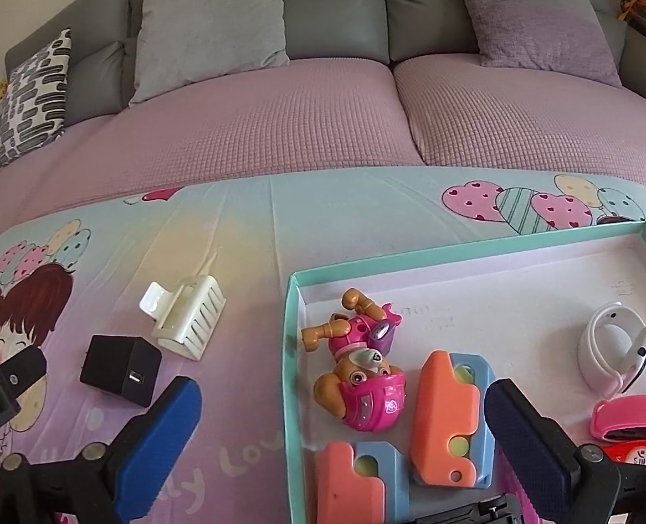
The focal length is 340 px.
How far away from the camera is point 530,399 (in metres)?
0.152

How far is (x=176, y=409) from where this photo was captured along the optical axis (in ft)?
0.296

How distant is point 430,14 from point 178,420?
90.1cm

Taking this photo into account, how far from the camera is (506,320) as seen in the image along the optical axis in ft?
0.618

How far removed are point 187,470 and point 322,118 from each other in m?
0.430

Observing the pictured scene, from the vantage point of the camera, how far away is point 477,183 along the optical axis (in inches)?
11.37

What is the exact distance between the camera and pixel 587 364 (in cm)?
14.5

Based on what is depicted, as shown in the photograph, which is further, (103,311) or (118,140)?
(118,140)

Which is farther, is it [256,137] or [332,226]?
[256,137]

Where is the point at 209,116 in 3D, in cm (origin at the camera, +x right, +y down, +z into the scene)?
(-18.5, -23.7, 49.6)

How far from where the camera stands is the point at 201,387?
195mm

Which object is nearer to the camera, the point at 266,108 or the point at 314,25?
the point at 266,108

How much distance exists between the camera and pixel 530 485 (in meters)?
0.063

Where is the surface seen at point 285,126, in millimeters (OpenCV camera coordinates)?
(-51, -183, 433)

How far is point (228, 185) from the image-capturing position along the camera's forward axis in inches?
13.44

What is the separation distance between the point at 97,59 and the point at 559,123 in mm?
1216

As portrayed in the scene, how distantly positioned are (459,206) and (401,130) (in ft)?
0.720

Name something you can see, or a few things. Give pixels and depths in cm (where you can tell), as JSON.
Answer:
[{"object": "pink band", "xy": [644, 414]}, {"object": "white watch", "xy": [616, 348], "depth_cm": 15.3}, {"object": "black plug adapter", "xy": [120, 369], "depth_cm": 17.7}, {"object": "pink dog toy", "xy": [362, 377], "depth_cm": 15.0}, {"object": "teal-rimmed tray", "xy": [291, 332], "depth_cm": 18.4}]
